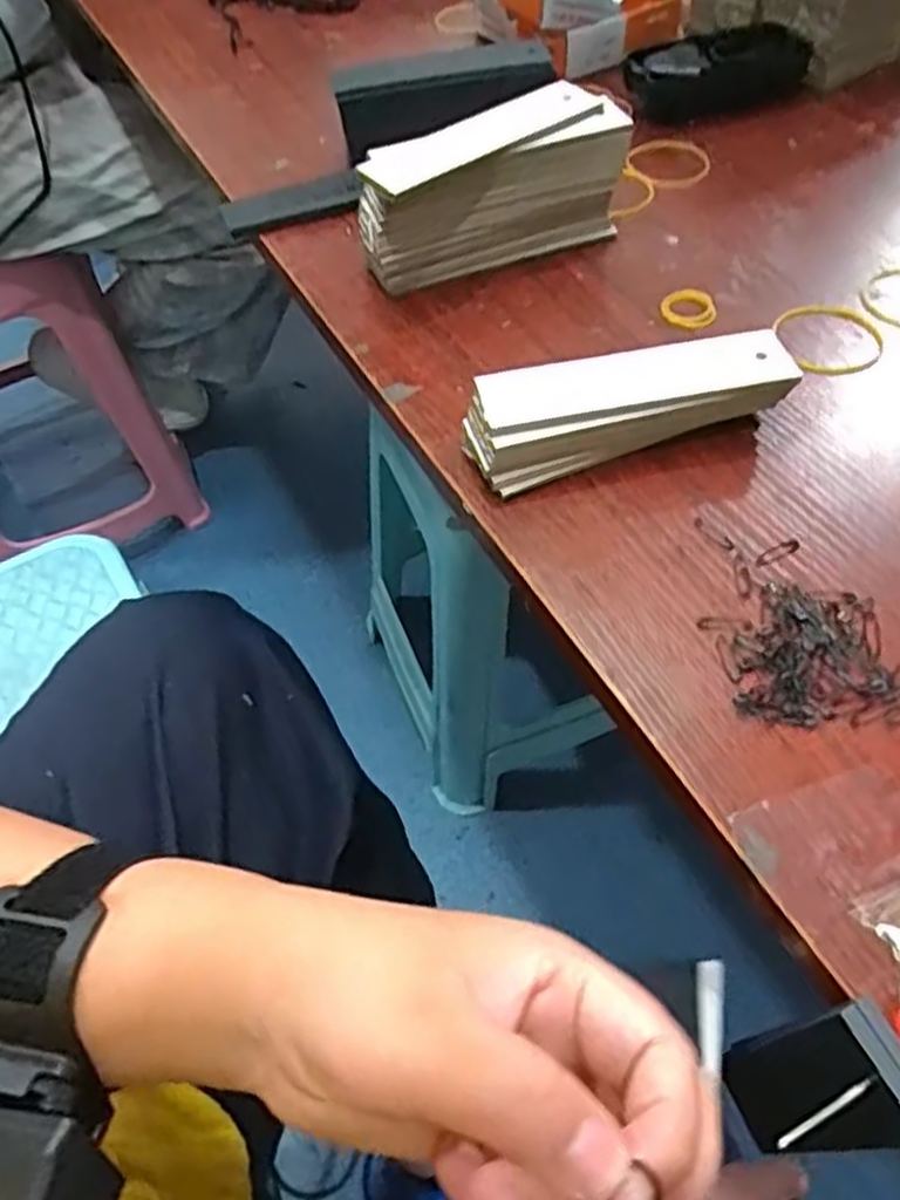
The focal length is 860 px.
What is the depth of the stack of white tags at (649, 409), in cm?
35.4
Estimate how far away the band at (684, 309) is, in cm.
40.8
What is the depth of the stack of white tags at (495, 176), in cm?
42.6
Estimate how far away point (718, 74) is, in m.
0.513
